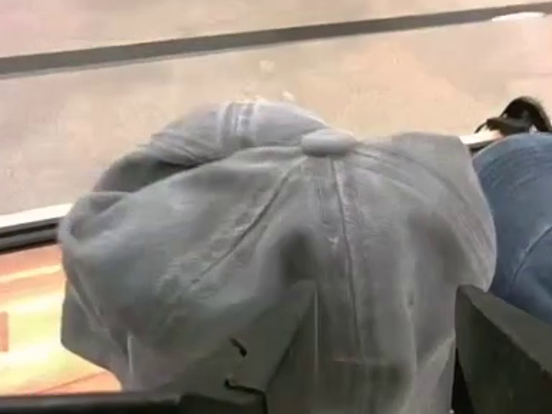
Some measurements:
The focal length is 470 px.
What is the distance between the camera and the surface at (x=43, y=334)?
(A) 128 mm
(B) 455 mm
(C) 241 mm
(B)

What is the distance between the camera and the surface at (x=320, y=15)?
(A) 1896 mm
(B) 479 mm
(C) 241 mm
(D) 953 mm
(A)

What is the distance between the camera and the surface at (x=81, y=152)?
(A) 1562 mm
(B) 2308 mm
(A)

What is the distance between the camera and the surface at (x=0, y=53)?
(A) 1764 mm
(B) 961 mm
(A)

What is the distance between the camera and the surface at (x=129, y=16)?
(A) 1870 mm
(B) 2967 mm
(A)

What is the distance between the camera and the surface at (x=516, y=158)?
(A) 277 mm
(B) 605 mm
(A)

